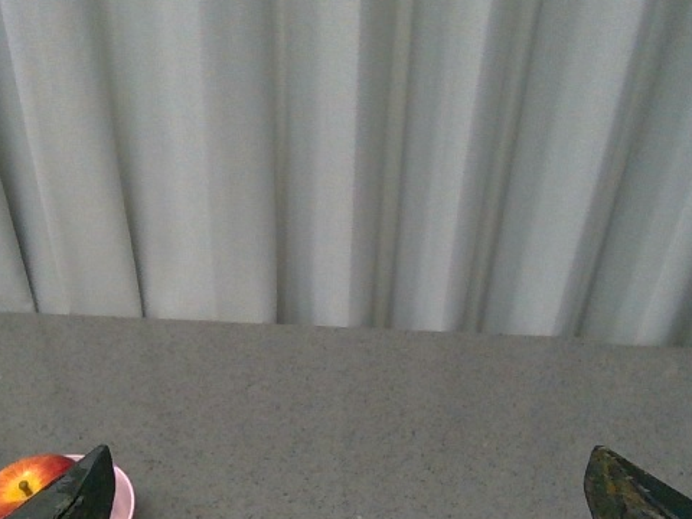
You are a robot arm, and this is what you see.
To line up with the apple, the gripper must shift left.
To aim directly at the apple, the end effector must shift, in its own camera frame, down.
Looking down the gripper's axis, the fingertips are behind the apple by 8.2 inches.
